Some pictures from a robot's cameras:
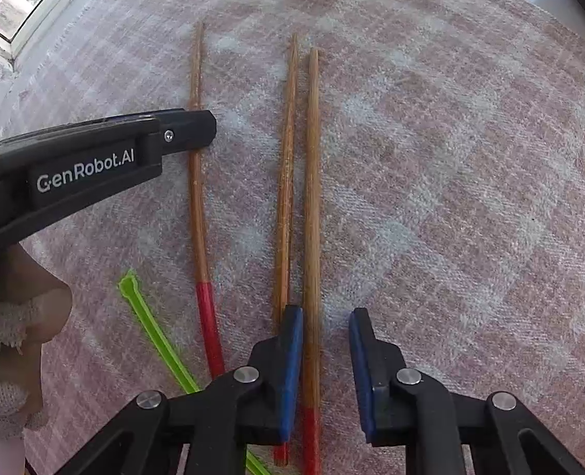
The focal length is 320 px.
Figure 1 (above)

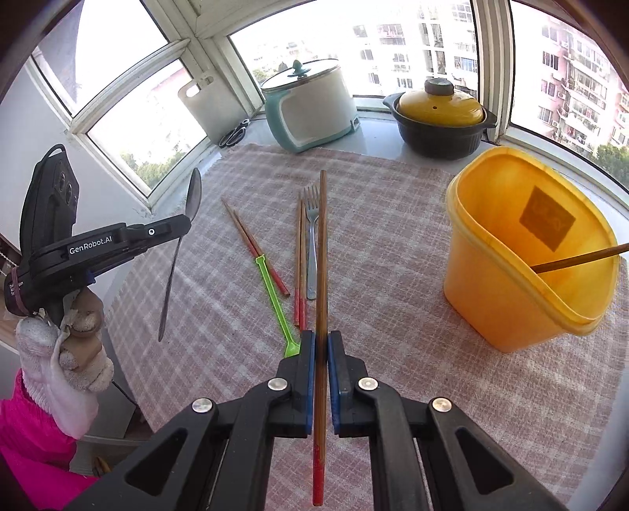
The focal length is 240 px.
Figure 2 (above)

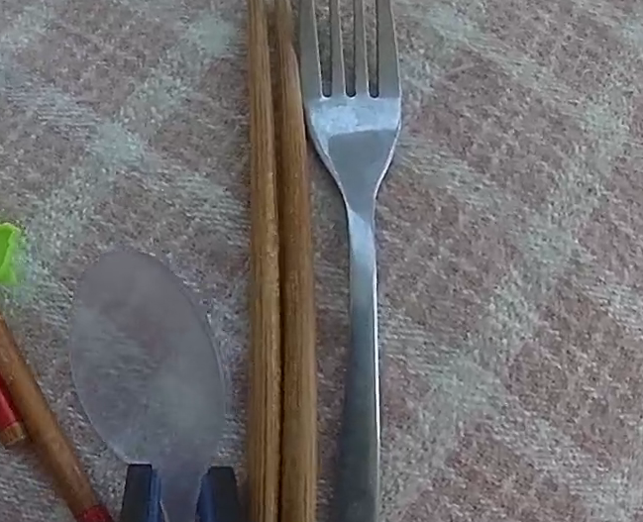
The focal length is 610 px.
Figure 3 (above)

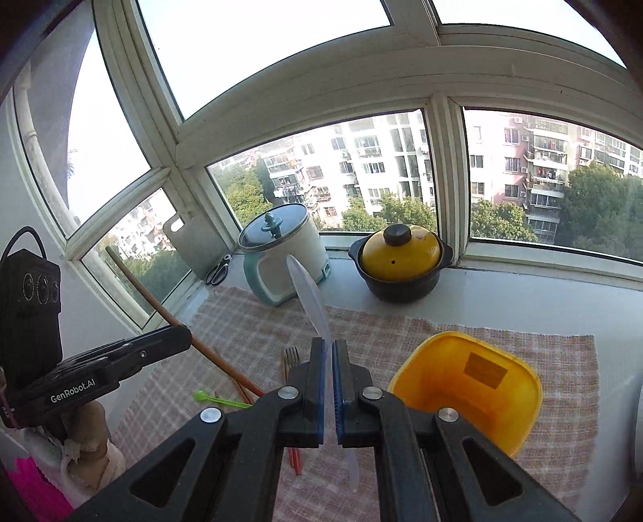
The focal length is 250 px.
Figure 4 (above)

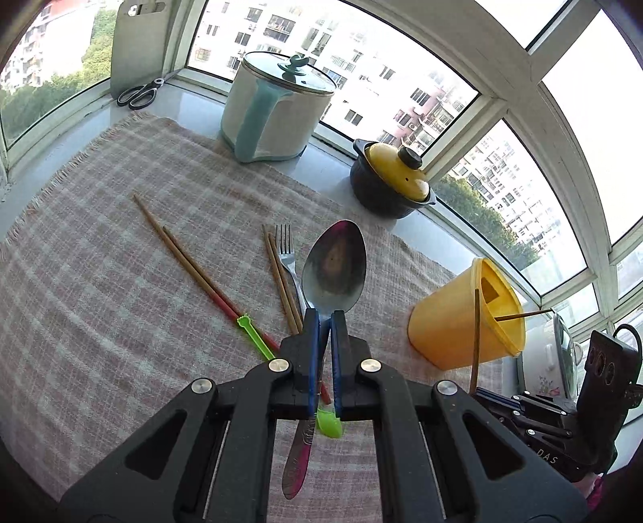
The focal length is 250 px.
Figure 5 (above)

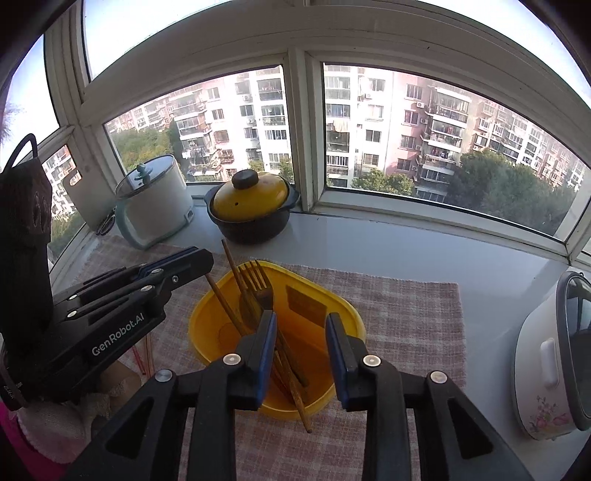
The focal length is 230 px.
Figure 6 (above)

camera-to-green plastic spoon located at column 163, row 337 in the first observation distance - 15 cm
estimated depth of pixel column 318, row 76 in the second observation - 31 cm
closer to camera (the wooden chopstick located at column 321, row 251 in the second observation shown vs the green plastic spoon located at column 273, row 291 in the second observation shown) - The wooden chopstick
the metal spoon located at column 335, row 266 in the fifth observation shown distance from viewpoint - 13 cm
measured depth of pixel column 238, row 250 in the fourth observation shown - 81 cm
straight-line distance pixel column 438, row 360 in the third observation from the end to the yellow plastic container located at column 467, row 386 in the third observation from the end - 7 cm
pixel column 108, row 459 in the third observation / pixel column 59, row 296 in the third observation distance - 4 cm
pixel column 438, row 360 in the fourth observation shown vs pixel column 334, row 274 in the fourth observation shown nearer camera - Pixel column 438, row 360 in the fourth observation shown
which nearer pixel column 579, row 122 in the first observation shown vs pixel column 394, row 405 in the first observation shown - Pixel column 394, row 405 in the first observation shown
